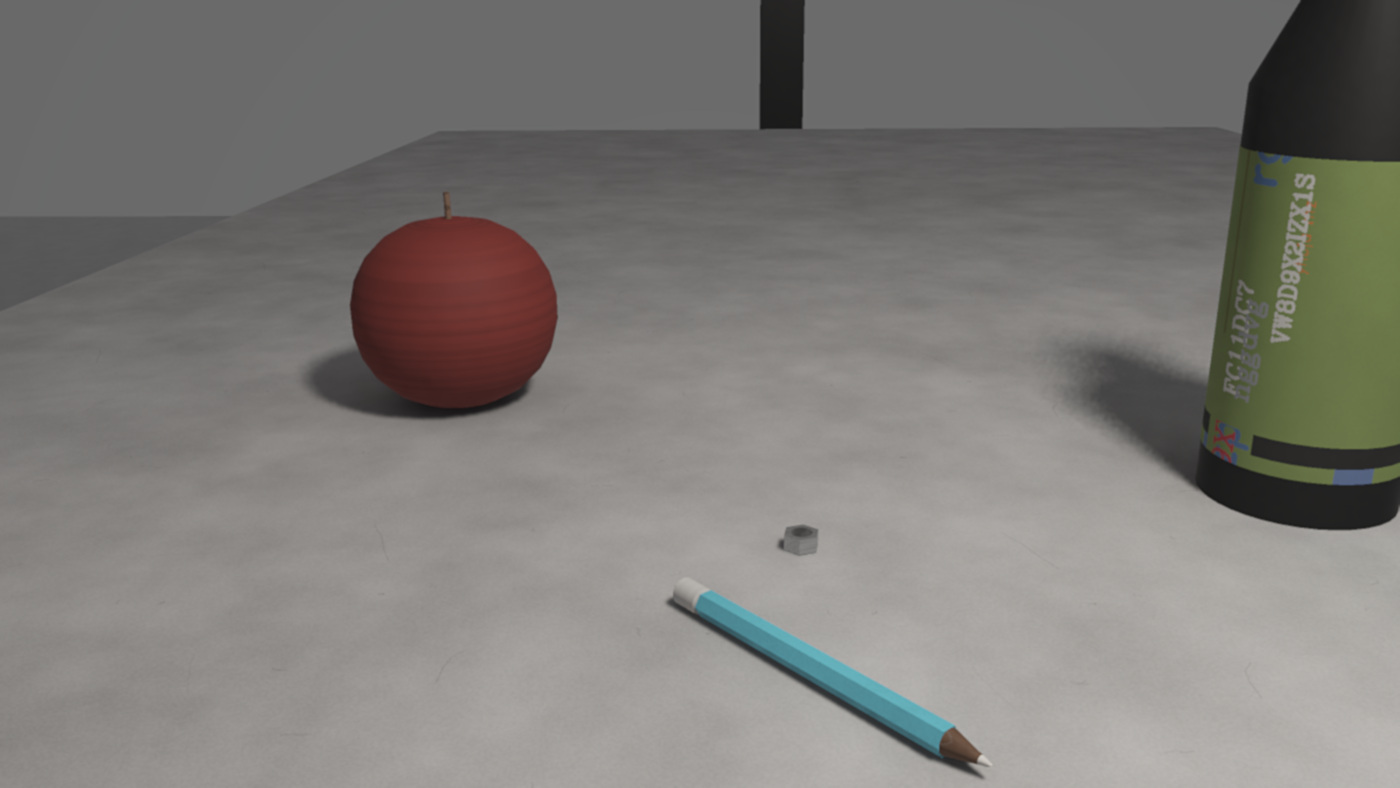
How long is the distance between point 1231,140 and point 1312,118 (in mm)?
1091

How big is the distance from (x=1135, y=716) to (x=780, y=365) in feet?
0.909

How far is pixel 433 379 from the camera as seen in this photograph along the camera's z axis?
17.23 inches

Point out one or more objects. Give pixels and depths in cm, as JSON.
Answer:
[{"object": "pencil", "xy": [829, 674], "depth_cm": 27.1}]

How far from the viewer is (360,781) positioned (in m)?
0.244

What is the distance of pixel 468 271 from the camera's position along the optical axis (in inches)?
16.95

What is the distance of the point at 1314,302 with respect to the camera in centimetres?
33.7

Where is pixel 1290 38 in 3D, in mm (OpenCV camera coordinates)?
(169, -102, 335)

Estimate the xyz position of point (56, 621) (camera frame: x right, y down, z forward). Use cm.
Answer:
(-17.0, 6.0, 30.9)

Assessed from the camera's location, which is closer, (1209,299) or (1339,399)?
(1339,399)

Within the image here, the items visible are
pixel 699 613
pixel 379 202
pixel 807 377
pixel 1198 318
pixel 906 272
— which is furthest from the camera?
pixel 379 202

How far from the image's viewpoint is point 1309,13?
331mm

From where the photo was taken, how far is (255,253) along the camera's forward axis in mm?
766

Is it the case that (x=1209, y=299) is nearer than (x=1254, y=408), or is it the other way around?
(x=1254, y=408)

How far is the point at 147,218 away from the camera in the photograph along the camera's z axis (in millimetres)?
4898

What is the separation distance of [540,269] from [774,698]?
9.19 inches

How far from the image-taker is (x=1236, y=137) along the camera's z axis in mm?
1336

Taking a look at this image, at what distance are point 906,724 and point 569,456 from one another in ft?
0.638
